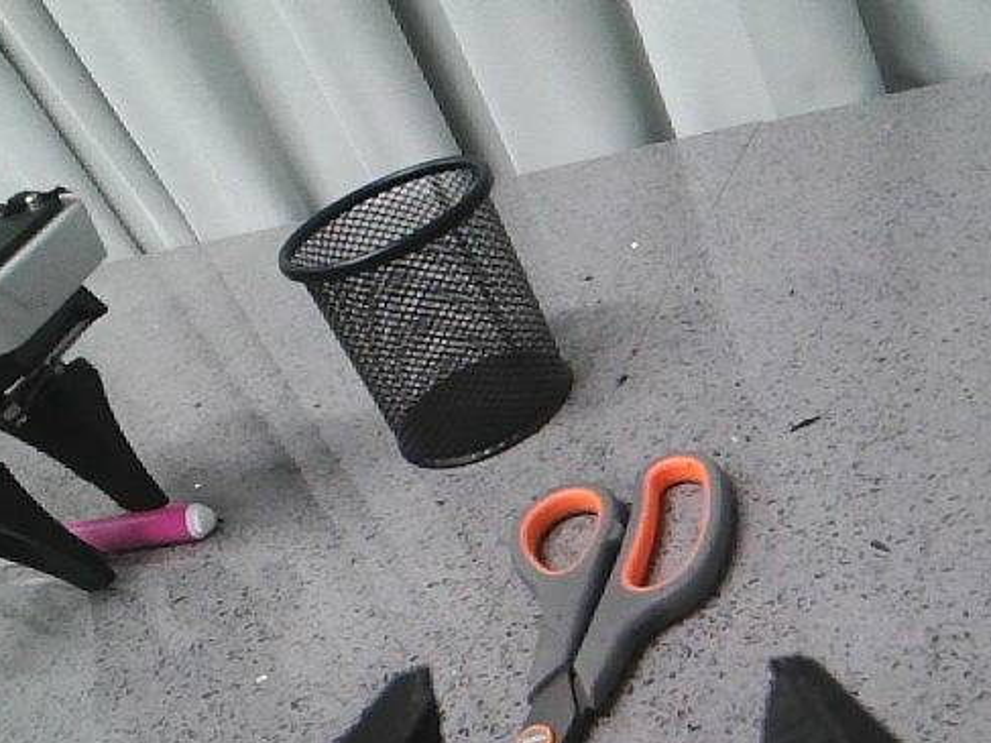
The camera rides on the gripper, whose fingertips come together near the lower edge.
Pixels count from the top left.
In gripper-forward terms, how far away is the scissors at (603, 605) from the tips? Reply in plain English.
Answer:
The remaining forward travel before the fingers are even with the scissors at (603, 605) is 167 mm.
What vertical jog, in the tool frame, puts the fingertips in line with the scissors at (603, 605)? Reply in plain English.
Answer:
The TCP, moving up or down in the gripper's frame to center on the scissors at (603, 605), needs to go 73 mm down.
